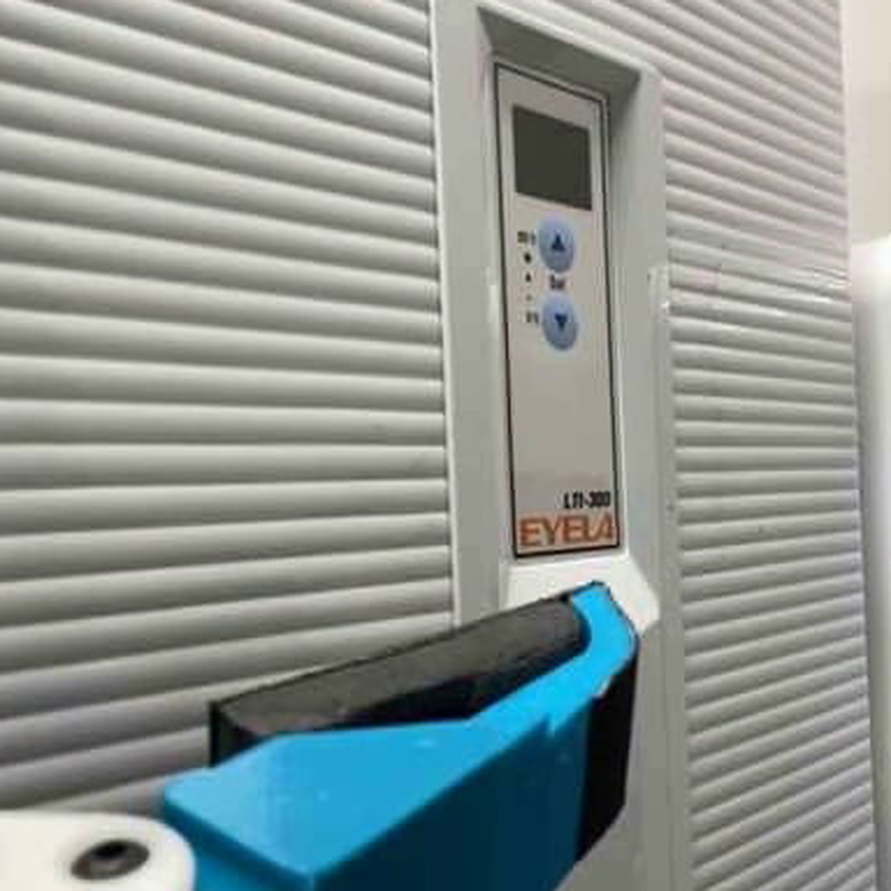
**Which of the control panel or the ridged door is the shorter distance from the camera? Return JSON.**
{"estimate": "ridged door"}

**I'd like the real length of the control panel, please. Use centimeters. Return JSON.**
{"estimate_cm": 11.1}

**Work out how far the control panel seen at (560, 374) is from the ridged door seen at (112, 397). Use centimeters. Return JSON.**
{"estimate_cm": 11.1}

